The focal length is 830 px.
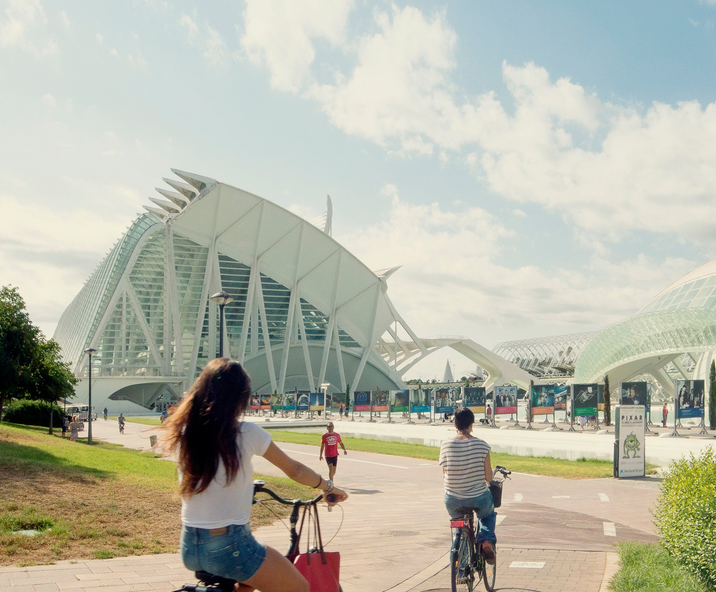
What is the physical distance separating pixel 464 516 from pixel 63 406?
202ft

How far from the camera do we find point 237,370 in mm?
4514

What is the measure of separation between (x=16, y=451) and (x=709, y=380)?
3764cm

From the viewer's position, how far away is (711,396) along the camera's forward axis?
3955cm

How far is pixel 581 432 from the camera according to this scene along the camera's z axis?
38.7 metres

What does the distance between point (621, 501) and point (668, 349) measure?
141 ft

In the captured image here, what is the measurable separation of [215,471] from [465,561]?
387 centimetres

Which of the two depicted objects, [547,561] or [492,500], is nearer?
[492,500]

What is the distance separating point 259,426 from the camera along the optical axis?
3.82 meters

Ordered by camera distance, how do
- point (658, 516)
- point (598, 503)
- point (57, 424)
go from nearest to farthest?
point (658, 516) → point (598, 503) → point (57, 424)

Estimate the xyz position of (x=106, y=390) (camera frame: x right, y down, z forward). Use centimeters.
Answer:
(-2269, 859, 7991)

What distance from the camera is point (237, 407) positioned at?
421 cm

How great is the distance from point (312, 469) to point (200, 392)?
0.67 m

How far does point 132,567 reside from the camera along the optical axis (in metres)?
9.70

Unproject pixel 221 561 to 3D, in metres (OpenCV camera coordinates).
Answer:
(-0.63, 1.26, 4.11)

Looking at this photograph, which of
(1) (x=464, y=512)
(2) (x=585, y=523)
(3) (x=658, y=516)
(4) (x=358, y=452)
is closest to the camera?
(1) (x=464, y=512)

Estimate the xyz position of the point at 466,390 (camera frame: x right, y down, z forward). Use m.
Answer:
(8.60, 7.33, 63.78)

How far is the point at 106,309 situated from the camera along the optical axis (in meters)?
81.1

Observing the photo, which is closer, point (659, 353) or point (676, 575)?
point (676, 575)

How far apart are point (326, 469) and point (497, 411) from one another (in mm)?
36007

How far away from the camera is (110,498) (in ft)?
45.5

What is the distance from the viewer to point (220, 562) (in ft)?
13.5

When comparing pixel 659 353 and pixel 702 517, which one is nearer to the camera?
pixel 702 517
